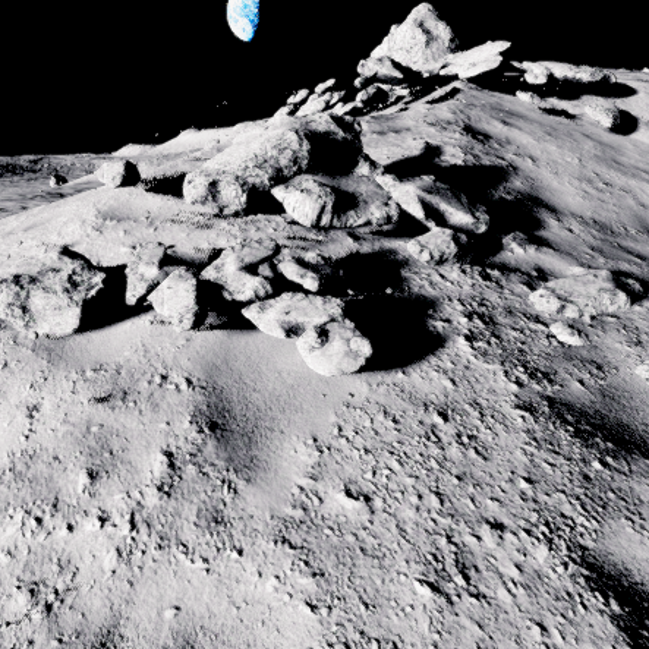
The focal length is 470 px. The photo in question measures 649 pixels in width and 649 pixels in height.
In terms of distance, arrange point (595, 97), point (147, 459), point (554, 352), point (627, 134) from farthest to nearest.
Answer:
1. point (595, 97)
2. point (627, 134)
3. point (554, 352)
4. point (147, 459)

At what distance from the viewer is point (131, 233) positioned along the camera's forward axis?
17.0ft

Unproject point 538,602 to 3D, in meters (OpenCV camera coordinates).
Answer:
(0.99, 1.29, 2.02)

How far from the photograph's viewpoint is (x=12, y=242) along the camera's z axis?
228 inches

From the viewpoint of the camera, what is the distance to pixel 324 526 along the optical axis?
234 centimetres

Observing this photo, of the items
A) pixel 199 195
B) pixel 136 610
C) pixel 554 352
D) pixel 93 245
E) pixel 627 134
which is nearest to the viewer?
pixel 136 610

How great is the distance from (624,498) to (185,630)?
7.83 feet

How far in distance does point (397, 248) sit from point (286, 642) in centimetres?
386

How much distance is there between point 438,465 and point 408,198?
2.99 m

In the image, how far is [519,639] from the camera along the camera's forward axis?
189cm

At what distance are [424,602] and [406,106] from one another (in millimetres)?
12386

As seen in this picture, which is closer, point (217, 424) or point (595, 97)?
point (217, 424)

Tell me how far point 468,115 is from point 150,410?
806 cm

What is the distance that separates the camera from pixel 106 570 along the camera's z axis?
2222mm

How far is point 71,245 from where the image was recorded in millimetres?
5049

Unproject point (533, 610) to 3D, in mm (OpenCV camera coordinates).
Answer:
(961, 1312, 1991)

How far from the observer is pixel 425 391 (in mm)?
3182

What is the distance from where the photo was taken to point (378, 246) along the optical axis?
4994 millimetres

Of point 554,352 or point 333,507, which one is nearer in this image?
point 333,507

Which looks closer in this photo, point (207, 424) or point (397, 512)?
point (397, 512)

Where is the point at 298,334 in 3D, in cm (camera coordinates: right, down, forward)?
(-18, 9, 333)

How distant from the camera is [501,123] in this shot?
8.60 meters

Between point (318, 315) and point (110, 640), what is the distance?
2198 millimetres
